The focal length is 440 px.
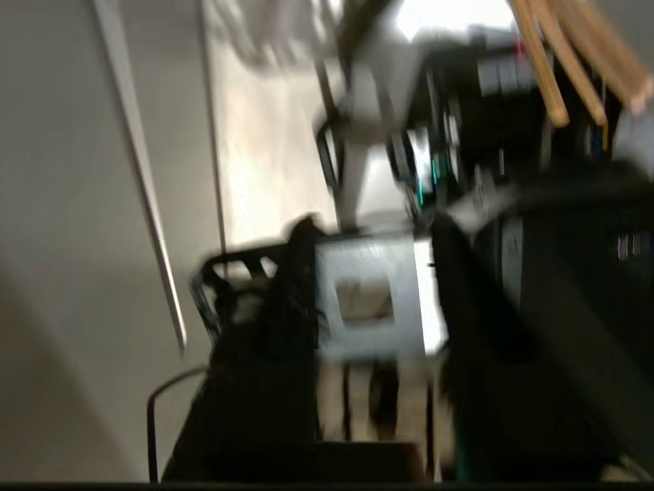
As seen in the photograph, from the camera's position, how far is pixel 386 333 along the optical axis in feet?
1.525

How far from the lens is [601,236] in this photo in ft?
1.089

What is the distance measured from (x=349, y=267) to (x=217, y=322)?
15.3 cm

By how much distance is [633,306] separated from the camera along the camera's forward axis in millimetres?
272

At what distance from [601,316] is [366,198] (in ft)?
1.667

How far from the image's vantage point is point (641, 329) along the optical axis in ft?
0.844

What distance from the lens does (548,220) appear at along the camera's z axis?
355 millimetres

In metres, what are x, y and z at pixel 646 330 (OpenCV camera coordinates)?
(0.188, 0.050, 0.256)

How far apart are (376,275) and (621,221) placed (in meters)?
0.209

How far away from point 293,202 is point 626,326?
94.3 centimetres

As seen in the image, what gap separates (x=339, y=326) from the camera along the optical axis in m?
0.467

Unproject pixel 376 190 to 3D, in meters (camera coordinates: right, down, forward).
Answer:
(0.082, -0.092, 0.744)

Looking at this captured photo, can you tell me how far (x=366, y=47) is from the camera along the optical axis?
1.919 ft

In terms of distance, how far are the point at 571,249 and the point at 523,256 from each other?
0.156 ft

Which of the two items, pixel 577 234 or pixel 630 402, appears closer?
pixel 630 402

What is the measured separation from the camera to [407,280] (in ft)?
1.403

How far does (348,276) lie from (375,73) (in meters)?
0.312

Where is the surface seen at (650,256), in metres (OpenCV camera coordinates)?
(0.243, 0.008, 0.325)

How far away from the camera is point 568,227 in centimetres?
34.5
